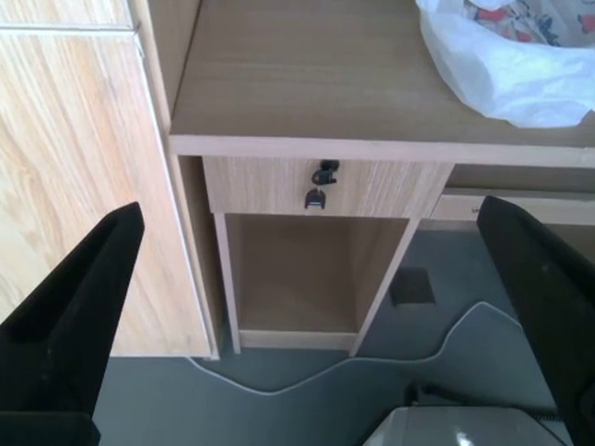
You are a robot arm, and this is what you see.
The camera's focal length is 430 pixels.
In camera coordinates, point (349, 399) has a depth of 940 mm.
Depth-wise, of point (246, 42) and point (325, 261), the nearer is point (246, 42).
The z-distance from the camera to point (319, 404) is 926 mm.
